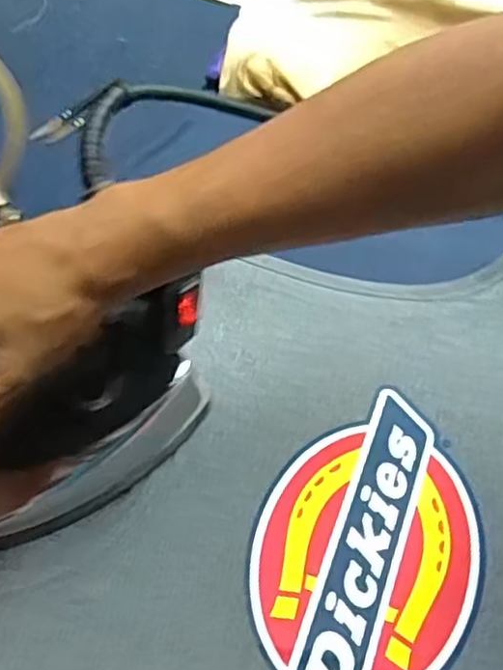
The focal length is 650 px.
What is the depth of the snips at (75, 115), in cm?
57.7
